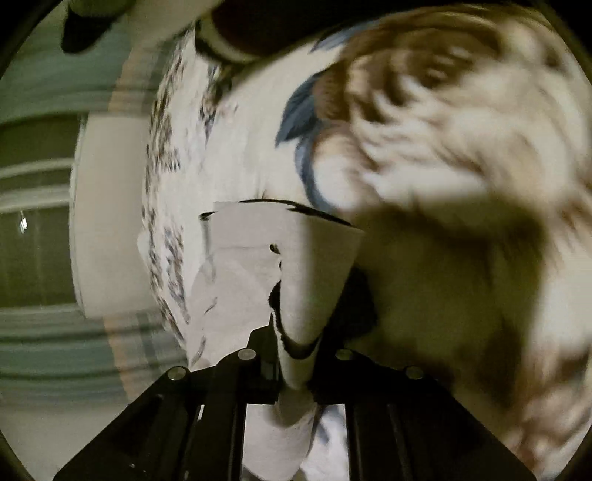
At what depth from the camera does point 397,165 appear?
81mm

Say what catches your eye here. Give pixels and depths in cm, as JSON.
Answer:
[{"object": "floral blanket", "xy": [444, 148], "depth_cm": 6.5}, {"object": "gray garment", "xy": [259, 266], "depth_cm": 14.6}]

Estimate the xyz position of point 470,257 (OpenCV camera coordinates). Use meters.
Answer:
(0.064, 0.002, 0.063)

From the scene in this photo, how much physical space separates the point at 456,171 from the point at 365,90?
0.057 metres

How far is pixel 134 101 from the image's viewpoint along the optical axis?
924 millimetres

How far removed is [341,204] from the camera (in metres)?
0.105

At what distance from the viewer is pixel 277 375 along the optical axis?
7.5cm

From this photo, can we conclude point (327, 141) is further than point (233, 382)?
Yes

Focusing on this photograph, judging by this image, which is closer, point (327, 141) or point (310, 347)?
point (310, 347)

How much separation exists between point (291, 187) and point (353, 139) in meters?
0.049

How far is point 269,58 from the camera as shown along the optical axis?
133 millimetres

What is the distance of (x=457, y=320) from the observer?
6.7cm

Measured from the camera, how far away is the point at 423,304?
3.10 inches

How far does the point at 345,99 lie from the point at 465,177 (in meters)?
0.069

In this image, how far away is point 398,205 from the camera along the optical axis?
84 millimetres

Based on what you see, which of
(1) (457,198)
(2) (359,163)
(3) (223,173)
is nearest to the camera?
(1) (457,198)

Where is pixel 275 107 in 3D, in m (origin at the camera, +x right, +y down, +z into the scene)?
(-0.013, -0.100, 0.135)
